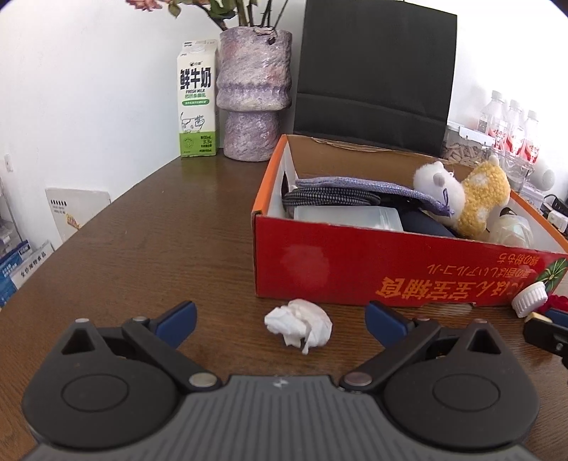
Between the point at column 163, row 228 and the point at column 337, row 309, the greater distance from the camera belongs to the point at column 163, row 228.
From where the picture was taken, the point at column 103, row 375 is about 0.05 m away.
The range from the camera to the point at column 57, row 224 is 0.82 m.
